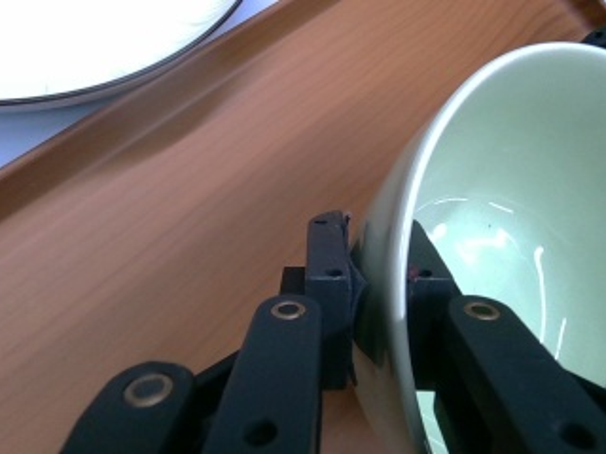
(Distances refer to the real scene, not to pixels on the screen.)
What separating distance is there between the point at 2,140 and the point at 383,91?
0.139 m

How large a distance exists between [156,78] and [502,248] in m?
0.138

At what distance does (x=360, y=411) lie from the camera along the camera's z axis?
5.54 inches

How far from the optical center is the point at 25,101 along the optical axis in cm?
11.0

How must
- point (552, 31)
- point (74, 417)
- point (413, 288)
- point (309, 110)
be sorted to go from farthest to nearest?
point (552, 31), point (309, 110), point (74, 417), point (413, 288)

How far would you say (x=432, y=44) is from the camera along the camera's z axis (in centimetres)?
18.9

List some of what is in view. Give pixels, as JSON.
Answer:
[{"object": "green bowl", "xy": [570, 235]}]

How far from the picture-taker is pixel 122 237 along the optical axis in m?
0.134

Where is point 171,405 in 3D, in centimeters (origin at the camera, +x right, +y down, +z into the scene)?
(-1.7, 2.4, 5.5)

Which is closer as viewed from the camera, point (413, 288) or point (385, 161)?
point (413, 288)

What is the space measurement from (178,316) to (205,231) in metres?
0.029

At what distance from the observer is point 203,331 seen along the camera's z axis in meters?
0.134

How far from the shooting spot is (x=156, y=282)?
13.3 cm

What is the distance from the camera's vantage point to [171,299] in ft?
0.438

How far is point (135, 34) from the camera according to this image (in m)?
0.145

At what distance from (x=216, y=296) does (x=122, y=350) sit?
32 millimetres

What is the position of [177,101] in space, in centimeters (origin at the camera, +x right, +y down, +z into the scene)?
(-4.4, -4.5, 14.7)

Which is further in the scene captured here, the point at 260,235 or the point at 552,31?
the point at 552,31
